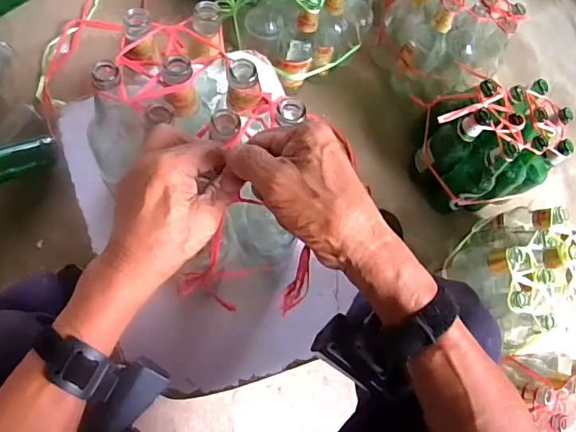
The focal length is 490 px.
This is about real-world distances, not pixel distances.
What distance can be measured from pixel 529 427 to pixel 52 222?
0.842 metres

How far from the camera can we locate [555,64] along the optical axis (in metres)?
1.160

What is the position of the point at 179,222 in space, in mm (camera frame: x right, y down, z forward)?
(-74, 4, 333)

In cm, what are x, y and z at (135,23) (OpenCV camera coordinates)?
(-13.1, -18.7, 42.7)

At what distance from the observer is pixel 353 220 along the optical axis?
29.6cm

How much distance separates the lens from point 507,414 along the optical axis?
0.286 metres

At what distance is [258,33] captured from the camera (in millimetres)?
819

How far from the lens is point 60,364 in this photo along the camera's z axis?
0.286 meters

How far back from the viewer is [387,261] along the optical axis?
0.294m

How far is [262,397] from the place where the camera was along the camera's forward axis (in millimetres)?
805

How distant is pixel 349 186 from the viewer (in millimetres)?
302

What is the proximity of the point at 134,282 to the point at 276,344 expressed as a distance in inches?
12.92

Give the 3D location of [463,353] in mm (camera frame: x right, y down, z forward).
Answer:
(116, 80, 293)

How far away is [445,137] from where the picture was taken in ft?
2.700
